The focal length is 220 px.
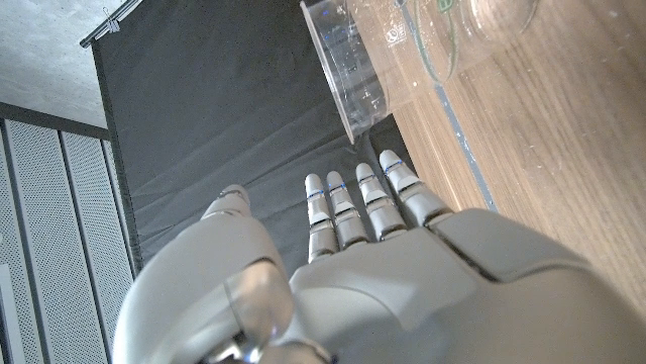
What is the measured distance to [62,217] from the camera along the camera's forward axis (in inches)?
44.82

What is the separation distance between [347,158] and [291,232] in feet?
0.75

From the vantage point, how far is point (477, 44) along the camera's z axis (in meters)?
0.15

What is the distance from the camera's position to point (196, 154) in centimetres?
67.9

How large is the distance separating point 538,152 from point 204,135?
2.392 ft

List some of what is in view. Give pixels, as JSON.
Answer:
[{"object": "empty cup", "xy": [352, 70]}]

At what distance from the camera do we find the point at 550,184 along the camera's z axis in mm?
164

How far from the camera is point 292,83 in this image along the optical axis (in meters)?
0.62

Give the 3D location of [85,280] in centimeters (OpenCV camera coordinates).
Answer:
(-116.0, 42.4, 112.0)

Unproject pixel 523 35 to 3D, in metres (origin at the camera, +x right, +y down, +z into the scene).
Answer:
(0.130, -0.089, 0.143)

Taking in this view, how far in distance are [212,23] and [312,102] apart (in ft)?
1.42

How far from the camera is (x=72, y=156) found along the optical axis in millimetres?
1270

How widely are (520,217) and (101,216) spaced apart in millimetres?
1774

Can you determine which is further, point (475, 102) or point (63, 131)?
point (63, 131)

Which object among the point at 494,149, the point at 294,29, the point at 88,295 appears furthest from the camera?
the point at 88,295

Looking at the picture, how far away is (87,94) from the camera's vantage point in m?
1.21

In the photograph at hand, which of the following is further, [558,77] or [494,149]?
[494,149]

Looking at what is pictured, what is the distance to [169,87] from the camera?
73.5cm
